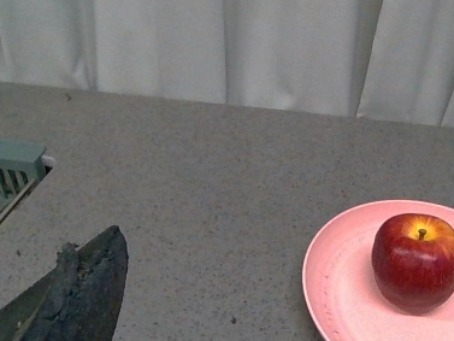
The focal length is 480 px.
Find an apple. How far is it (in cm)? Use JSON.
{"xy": [416, 250], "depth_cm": 39.3}
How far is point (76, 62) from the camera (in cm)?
77.5
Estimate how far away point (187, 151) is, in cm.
64.4
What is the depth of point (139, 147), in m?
0.645
